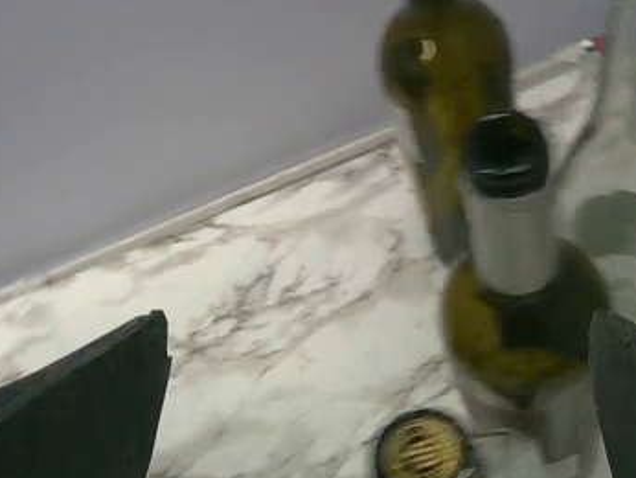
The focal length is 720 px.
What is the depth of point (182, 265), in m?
0.58
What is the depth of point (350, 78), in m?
0.58
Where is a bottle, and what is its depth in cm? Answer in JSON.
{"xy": [445, 59], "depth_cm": 36.9}
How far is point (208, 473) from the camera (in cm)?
48.2
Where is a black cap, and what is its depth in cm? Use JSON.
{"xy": [506, 151], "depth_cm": 21.3}
